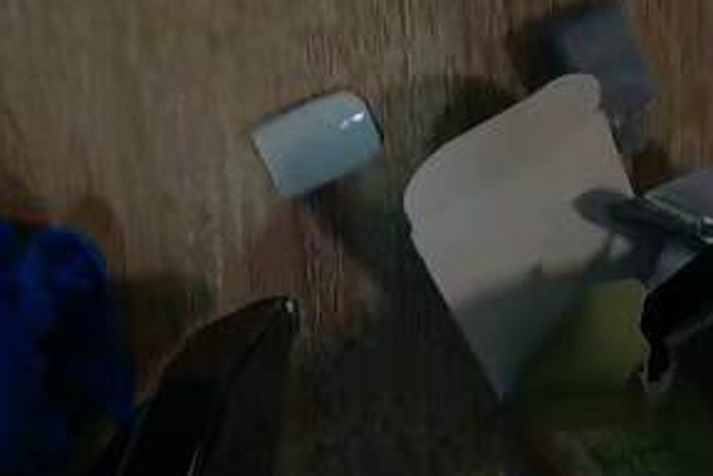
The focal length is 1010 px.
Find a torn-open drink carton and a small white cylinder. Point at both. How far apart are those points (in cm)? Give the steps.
Torn-open drink carton: pixel (689, 417), depth ~ 11.1 cm
Small white cylinder: pixel (318, 140), depth ~ 13.0 cm
Offset in the image plane ~ 5.4 cm
Depth offset = 13.0 - 11.1 = 1.9 cm
Straight-line distance = sqrt(offset in the image plane**2 + depth offset**2) = sqrt(5.4**2 + 1.9**2) = 5.7 cm
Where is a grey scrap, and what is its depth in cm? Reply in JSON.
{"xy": [595, 50], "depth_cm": 12.6}
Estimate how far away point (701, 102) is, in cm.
13.4
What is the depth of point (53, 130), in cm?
13.2
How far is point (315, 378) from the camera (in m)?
0.140
